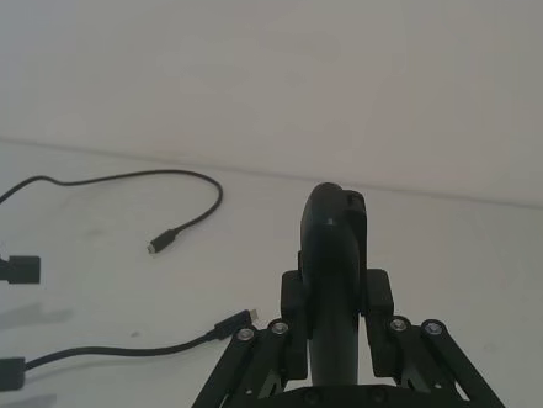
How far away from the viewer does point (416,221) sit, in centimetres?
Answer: 50.7
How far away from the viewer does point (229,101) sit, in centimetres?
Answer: 59.6
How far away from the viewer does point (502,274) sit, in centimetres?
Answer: 44.0
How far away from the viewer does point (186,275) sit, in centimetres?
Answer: 43.8
